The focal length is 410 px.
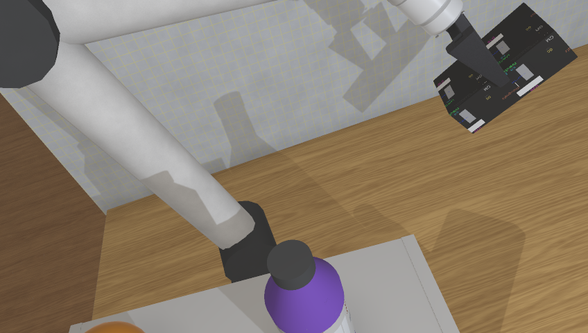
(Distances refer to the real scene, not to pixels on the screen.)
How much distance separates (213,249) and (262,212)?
21.5 cm

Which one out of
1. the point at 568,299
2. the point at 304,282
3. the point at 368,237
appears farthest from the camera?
the point at 368,237

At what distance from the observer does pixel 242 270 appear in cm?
64.1

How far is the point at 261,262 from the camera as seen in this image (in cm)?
64.5

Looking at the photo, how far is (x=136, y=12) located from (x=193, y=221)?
287 millimetres

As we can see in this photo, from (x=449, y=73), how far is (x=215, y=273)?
0.567 m

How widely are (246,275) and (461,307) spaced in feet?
1.145

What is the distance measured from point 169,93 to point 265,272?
0.441 m

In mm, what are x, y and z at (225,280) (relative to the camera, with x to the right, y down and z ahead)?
(-134, 222, 792)

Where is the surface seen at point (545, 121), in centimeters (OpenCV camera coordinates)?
(55.5, -9.9, 89.8)

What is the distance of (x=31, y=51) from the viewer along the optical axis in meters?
0.359

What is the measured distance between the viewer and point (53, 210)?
6.712ft

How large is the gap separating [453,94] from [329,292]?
1.527 ft

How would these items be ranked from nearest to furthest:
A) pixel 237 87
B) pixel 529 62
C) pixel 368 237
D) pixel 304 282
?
pixel 304 282, pixel 529 62, pixel 368 237, pixel 237 87

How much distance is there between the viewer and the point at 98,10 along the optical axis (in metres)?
0.384

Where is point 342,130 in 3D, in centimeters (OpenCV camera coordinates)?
(12.4, -9.3, 103.5)

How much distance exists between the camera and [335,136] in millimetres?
1024

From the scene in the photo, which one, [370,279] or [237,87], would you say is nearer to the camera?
[370,279]

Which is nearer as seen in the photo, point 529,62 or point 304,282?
point 304,282

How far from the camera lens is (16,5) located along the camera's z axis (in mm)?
335

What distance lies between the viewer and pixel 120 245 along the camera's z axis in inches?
36.38

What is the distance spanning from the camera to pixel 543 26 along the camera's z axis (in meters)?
0.547

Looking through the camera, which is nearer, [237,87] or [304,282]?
[304,282]
